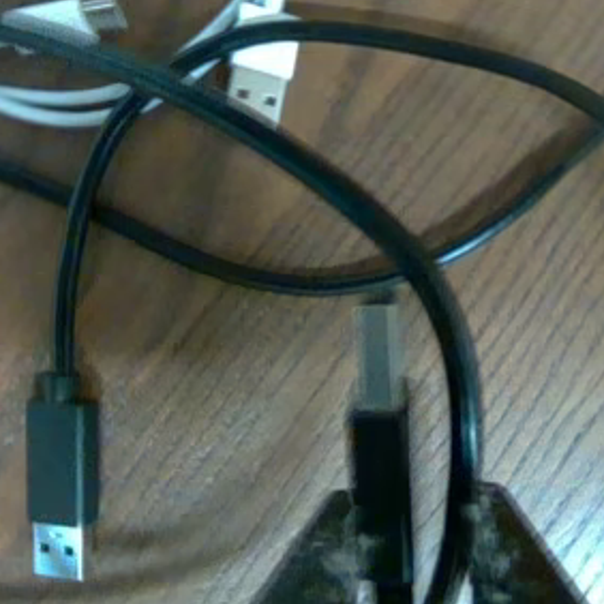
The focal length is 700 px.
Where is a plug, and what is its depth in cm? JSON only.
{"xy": [63, 416], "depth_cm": 14.9}
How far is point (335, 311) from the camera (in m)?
0.163
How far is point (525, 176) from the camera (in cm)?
16.6
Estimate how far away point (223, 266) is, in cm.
15.7
